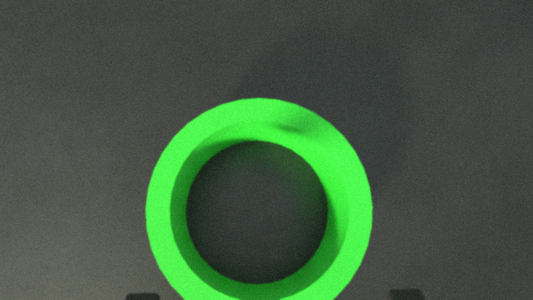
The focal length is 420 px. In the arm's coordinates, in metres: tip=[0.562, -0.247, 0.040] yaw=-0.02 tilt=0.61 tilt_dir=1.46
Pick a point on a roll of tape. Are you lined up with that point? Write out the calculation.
Roll of tape: at (290, 134)
Going straight down, the gripper lands at: (261, 266)
Error right in the image ≈ 0.013 m
Error up in the image ≈ 0.063 m
Image right, in the arm's axes = (cos(yaw), sin(yaw)) = (cos(-0.02), sin(-0.02)) = (1.000, -0.020)
Image up, in the arm's axes = (-sin(yaw), cos(yaw)) = (0.020, 1.000)
Move = error right · image right + error up · image up = 0.013 · (1.000, -0.020) + 0.063 · (0.020, 1.000) = (0.014, 0.063) m
Goal = tip + move = (0.562, -0.247) + (0.014, 0.063) = (0.576, -0.184) m
Length of the move = √(0.014² + 0.063²) = 0.065 m
Lined up (within 0.02 m)? 0.065 ≥ 0.02, so no
